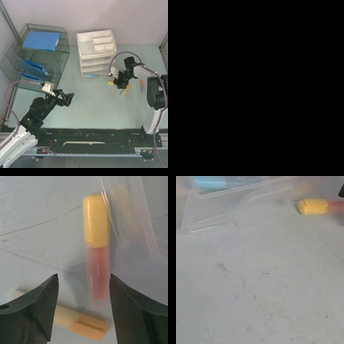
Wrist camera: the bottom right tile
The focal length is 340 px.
How far away from the viewer does pixel 234,240 sit? Tell me briefly. Its depth is about 41.5 cm.
Less than 90 cm from the camera: is that where pixel 323,186 is? Return a boolean. true
which one closer to camera, the blue pen at 222,179 or pixel 324,189? Tell me briefly. The blue pen at 222,179 sits closer.
Give me the range from the camera to pixel 196,215. Tell me briefly. The camera is 37.6 cm from pixel 196,215.
How far back from the lens is pixel 307,255? Tell me briefly. The camera is 44.9 cm from pixel 307,255.
Could you tell me how far apart the blue pen at 222,179 and pixel 196,215 really are? Tell me briefly. 7.4 cm
